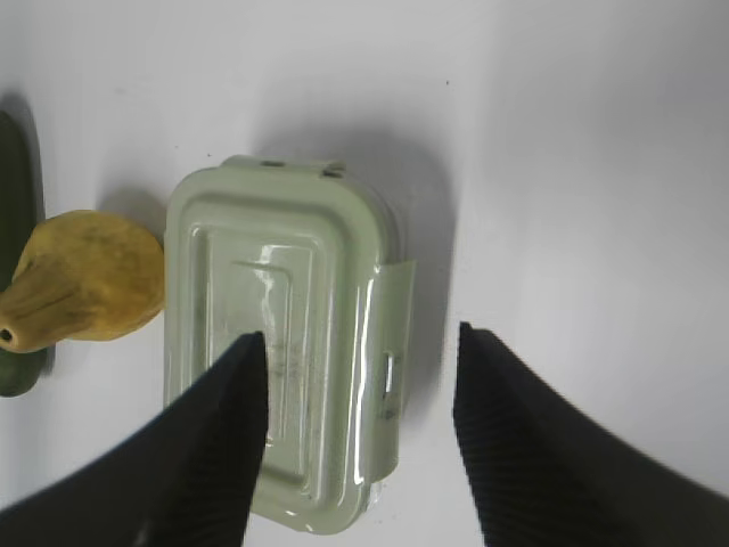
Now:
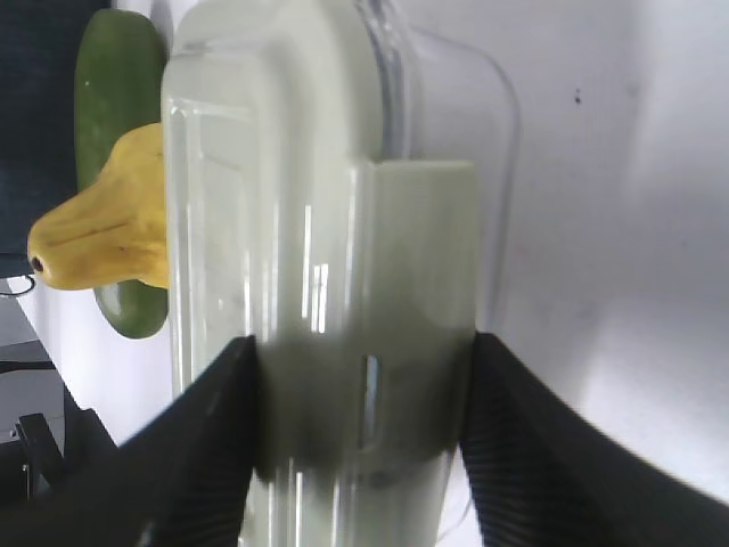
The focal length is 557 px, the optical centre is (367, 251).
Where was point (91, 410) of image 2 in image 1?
out of view
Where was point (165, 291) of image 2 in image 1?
[42, 348]
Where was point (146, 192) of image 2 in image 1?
[84, 268]
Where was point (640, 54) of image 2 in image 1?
[415, 182]
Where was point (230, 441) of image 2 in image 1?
on the gripper
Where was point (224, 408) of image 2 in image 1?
on the gripper
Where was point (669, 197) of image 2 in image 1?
[435, 248]
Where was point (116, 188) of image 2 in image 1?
[56, 268]
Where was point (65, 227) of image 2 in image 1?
[25, 303]
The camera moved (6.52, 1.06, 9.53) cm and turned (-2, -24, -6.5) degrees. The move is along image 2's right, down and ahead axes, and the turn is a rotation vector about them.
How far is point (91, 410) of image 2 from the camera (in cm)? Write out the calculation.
Match in image 1: out of view, so can't triangulate
Depth by eye ≈ 49.6 cm
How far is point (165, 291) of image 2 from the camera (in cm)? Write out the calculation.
Match in image 1: (42, 348)
Lens distortion: small
Corrected for the turn = (42, 348) rotated by (2, 24, 6.5) degrees = (300, 296)
Shift in x = 300 - 165 = 135 px
Pixels from centre = 300 - 367 = -67 px
Depth = (focal length · move right - pixels from centre · move ahead) / shift = (557 · 6.52 - (-67) · 9.53) / 135 = (3631.64 - (-638.51)) / 135 = 4270.15 / 135 = 31.6 cm
